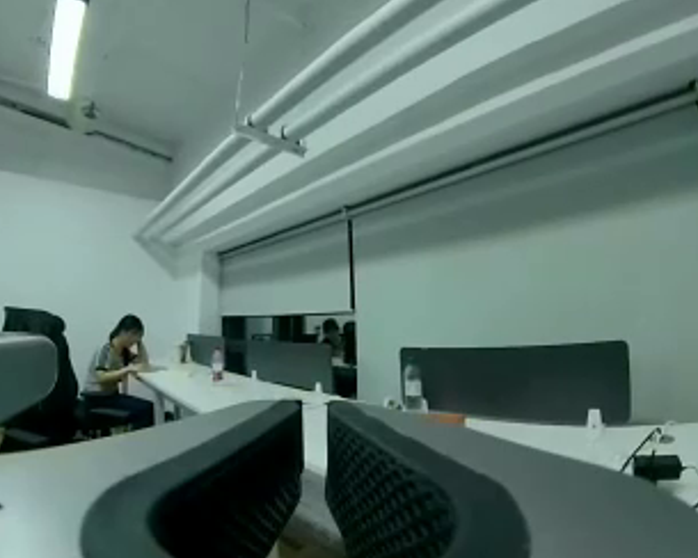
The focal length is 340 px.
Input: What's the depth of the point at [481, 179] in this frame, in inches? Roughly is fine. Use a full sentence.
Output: The depth of the point at [481, 179] is 61 in.
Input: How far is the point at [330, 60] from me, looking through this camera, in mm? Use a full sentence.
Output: The distance between the lens and the point at [330, 60] is 1149 mm.
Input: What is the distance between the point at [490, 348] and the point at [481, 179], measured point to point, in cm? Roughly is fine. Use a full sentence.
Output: The distance of the point at [490, 348] from the point at [481, 179] is about 79 cm.
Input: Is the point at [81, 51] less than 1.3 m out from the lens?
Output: no
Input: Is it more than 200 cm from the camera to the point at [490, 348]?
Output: no
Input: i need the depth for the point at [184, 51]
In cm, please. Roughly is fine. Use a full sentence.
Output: Relative to the camera, the point at [184, 51] sits at a depth of 236 cm.
